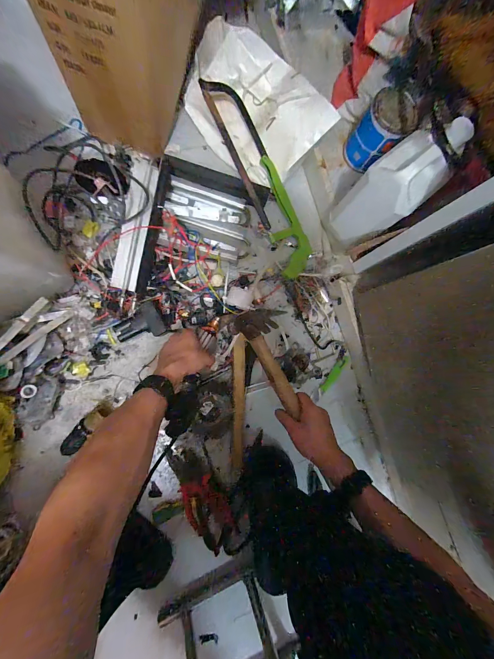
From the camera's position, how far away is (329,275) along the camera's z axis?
676mm

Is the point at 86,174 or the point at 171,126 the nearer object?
the point at 86,174

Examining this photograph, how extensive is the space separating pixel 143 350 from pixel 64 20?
1.936 feet

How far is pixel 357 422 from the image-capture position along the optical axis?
0.69 meters

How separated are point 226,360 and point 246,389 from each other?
0.272ft

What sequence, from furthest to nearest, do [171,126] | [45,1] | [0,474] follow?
[171,126] → [0,474] → [45,1]

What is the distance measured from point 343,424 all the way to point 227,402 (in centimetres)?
31.3

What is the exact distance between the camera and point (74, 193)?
0.61m

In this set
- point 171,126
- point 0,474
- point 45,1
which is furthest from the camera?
point 171,126

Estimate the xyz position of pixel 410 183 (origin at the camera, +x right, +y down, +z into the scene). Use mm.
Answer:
(254, -227, 420)

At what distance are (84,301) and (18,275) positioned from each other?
0.388ft

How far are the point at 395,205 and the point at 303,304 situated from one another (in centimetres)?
27.3

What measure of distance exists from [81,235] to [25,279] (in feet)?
0.49

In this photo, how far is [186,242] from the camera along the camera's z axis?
1.999 feet

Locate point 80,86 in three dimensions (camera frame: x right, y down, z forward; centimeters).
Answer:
(-31.8, -46.5, 51.8)

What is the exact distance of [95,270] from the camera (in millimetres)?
603

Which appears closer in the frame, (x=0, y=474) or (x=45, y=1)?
(x=45, y=1)

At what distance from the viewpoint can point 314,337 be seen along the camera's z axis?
2.182 feet

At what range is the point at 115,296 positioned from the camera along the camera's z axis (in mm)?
594

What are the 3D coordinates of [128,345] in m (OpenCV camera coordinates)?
(-0.268, 0.036, 0.614)

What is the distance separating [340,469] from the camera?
463mm

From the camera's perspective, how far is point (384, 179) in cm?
44.5

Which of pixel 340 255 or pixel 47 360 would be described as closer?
pixel 47 360
